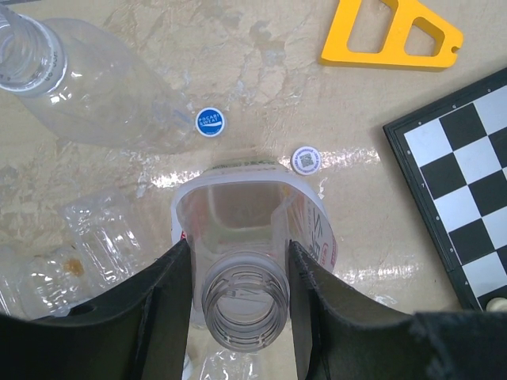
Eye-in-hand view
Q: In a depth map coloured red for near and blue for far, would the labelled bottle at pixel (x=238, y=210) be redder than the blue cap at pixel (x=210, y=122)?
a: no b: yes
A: b
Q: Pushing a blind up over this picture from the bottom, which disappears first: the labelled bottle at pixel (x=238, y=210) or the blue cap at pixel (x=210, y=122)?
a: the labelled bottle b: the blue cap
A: a
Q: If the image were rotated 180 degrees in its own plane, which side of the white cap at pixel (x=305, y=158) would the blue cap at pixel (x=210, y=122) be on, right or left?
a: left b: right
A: b
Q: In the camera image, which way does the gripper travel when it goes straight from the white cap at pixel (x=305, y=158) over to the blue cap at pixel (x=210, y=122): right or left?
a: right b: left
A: b
